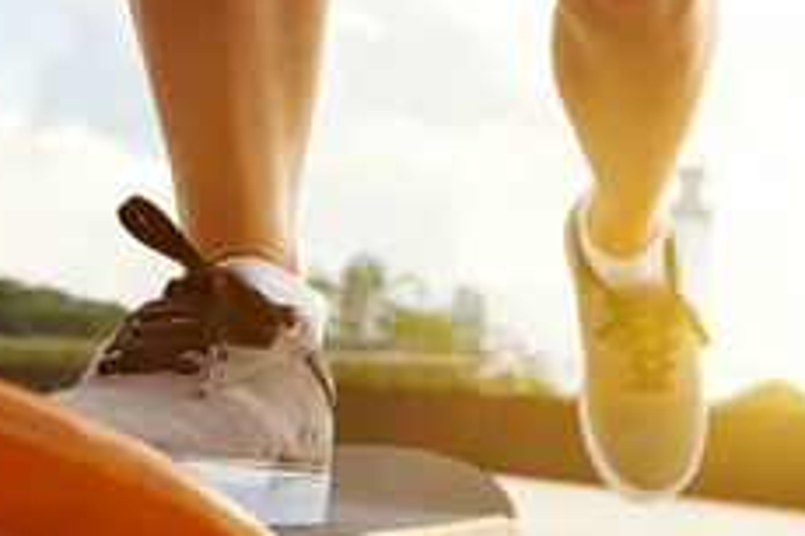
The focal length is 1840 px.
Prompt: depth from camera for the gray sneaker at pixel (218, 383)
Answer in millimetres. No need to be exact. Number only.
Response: 721

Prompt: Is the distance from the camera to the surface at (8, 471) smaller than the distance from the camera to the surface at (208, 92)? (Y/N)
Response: Y

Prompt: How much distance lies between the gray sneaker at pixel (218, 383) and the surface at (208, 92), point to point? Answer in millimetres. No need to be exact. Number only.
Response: 168

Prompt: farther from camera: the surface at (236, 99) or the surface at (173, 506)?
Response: surface at (236, 99)

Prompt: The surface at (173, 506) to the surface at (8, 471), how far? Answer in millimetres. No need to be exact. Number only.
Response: 51

